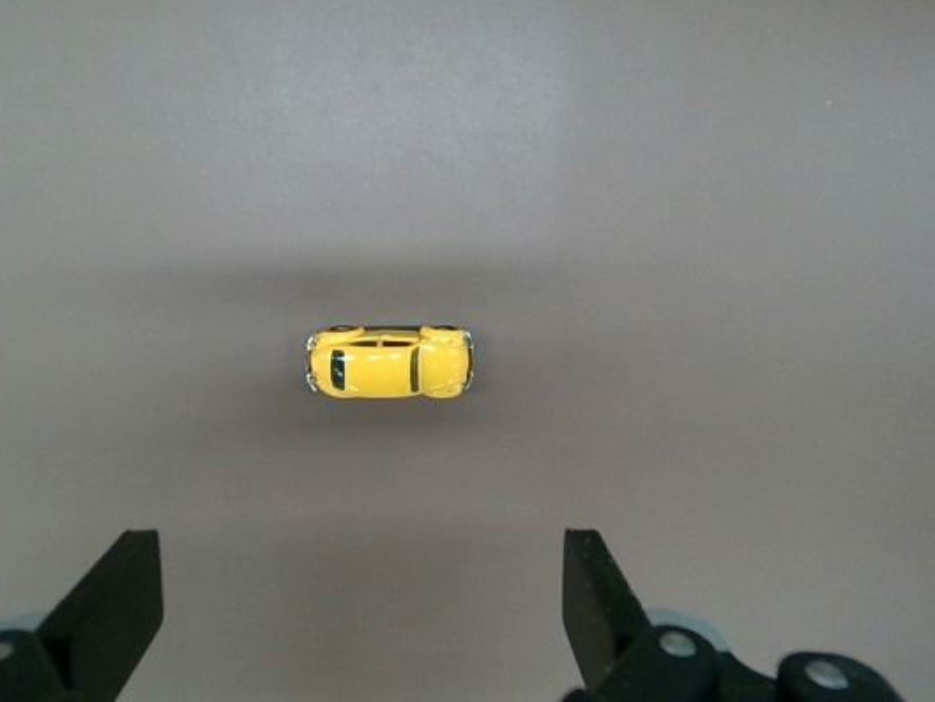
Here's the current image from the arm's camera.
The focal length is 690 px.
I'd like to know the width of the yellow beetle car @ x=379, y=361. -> 4.7 cm
